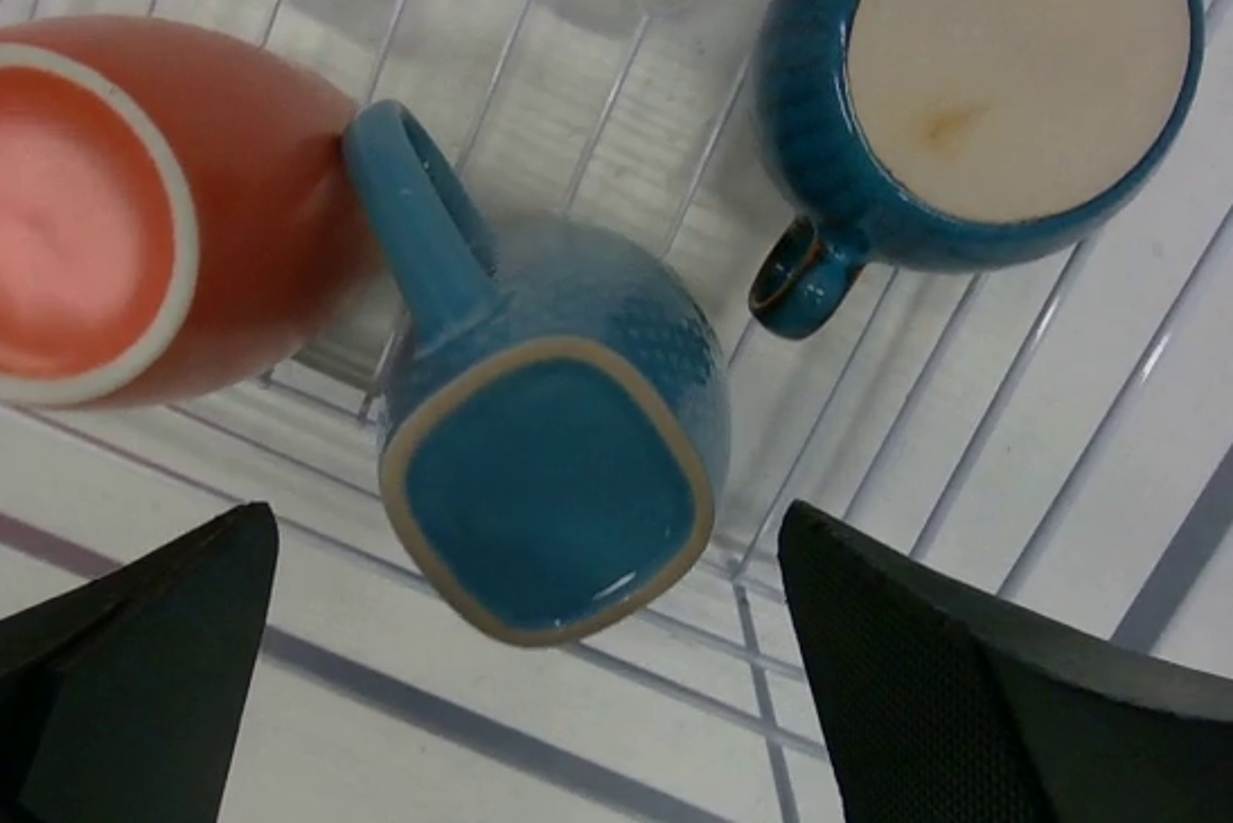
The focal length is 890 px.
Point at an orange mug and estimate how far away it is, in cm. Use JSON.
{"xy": [98, 210], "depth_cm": 13.7}
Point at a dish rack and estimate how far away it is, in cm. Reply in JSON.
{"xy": [1024, 425], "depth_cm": 26.1}
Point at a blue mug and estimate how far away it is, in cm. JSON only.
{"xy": [553, 425], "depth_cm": 14.1}
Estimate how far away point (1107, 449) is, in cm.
26.1
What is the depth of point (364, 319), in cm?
26.5
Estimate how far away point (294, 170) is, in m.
0.166
